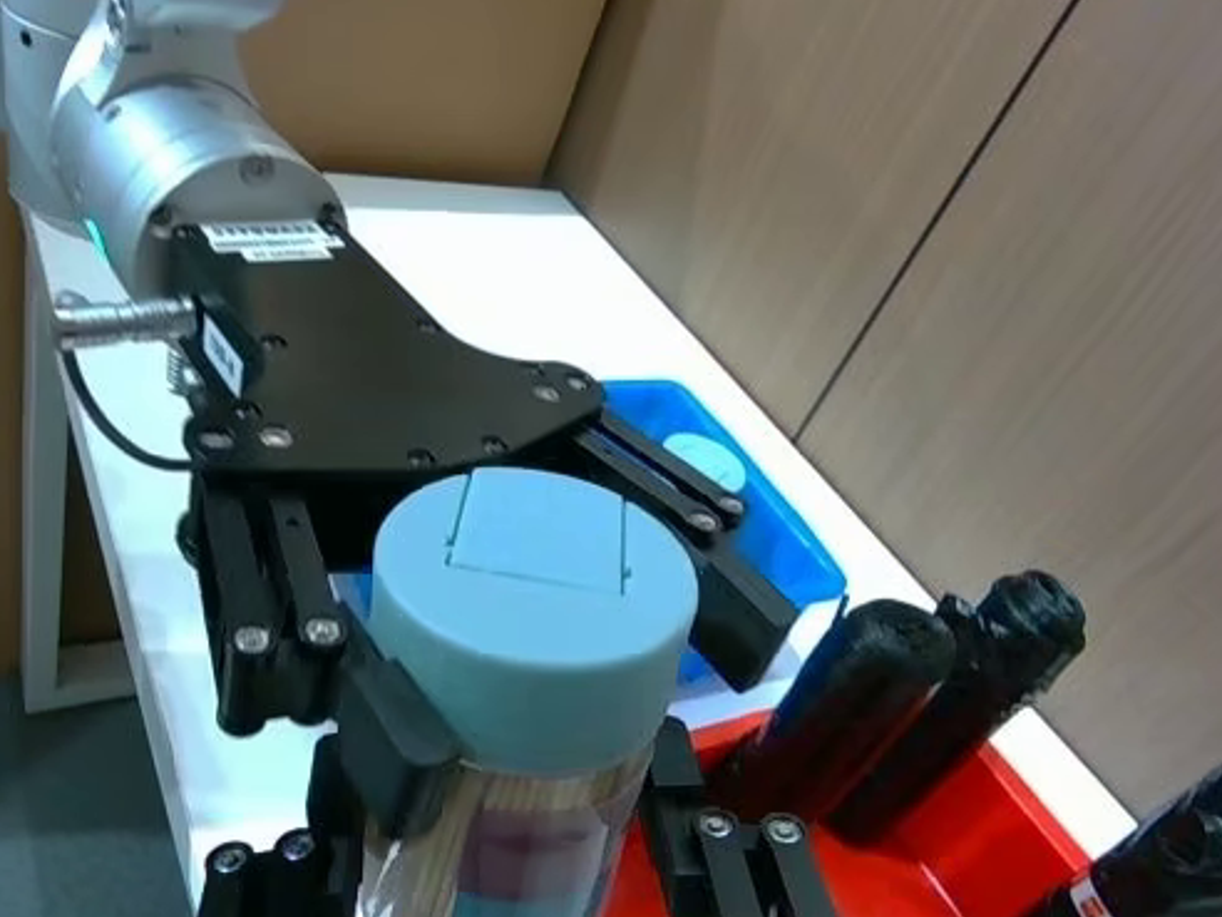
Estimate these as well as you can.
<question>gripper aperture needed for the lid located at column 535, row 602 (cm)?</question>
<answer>Roughly 4.1 centimeters</answer>
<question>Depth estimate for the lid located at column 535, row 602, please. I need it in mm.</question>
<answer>Roughly 125 millimeters</answer>
